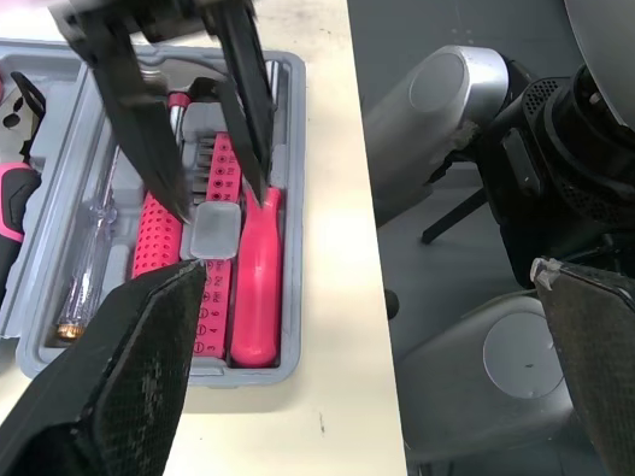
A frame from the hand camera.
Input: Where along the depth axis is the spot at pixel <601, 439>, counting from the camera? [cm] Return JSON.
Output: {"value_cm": 7.7}
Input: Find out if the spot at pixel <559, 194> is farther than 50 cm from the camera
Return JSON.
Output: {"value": false}
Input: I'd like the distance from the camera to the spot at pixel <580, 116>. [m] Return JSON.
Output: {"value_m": 0.279}
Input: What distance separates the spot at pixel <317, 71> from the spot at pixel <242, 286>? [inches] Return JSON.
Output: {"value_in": 6.3}
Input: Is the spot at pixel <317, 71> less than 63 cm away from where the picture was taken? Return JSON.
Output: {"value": true}
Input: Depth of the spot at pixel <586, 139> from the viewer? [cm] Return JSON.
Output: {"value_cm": 27.8}
